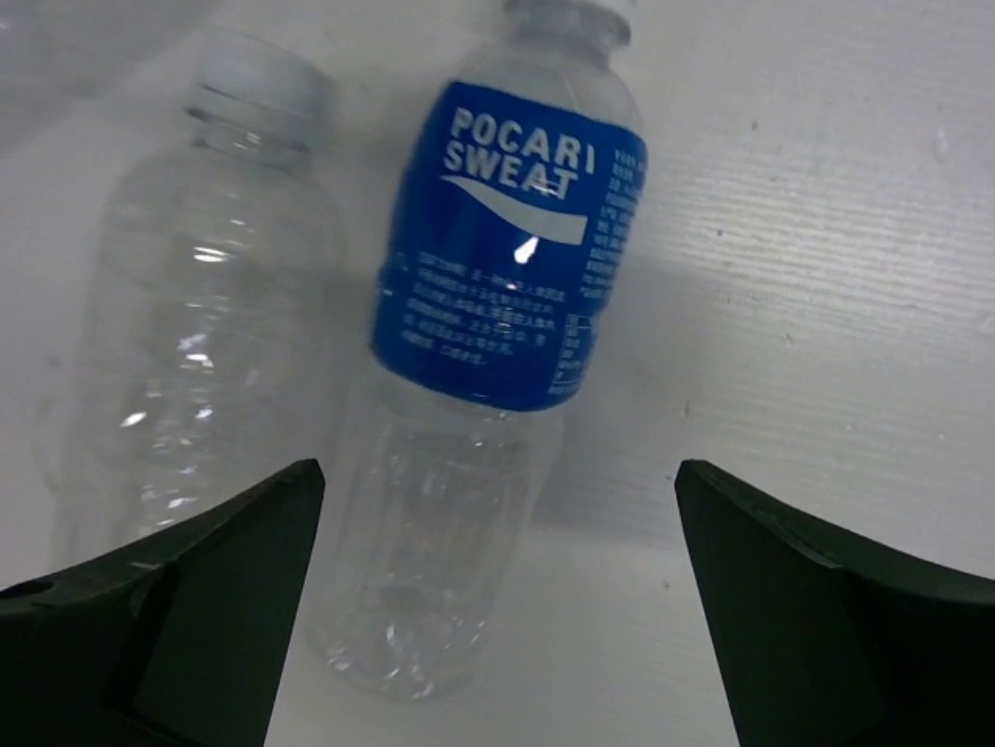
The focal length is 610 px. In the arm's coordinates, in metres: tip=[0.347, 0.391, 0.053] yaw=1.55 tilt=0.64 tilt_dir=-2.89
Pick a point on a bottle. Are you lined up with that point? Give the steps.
Bottle: at (523, 179)
Going straight down, the gripper lands at: (534, 405)
Error right in the picture ≈ 0.006 m
Error up in the picture ≈ 0.068 m
Picture right, in the arm's axes = (cos(yaw), sin(yaw)) = (cos(1.55), sin(1.55)) = (0.021, 1.000)
Picture up, in the arm's axes = (-sin(yaw), cos(yaw)) = (-1.000, 0.021)
Move = error right × picture right + error up × picture up = 0.006 × (0.021, 1.000) + 0.068 × (-1.000, 0.021) = (-0.068, 0.007) m
Target = tip + move = (0.347, 0.391) + (-0.068, 0.007) = (0.279, 0.398) m
Distance to move = √((-0.068)² + 0.007²) = 0.068 m
Lined up (within 0.02 m)? 0.068 ≥ 0.02, so no
